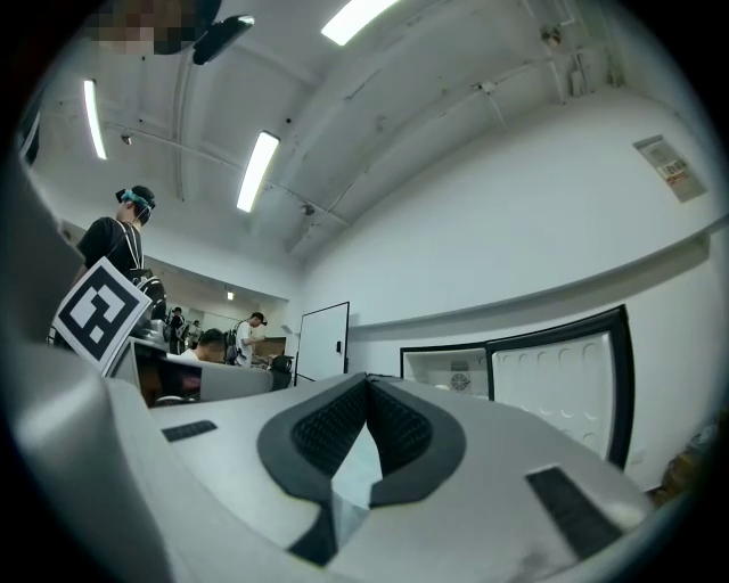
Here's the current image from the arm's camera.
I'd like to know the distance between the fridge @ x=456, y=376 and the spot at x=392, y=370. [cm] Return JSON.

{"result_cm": 83.3}

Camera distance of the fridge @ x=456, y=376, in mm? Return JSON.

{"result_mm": 711}

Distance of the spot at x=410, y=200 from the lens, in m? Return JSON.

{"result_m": 1.711}

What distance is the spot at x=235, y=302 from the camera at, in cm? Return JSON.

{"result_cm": 424.4}

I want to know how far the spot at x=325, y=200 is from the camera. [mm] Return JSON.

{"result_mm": 2338}

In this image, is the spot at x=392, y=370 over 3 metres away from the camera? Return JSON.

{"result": false}

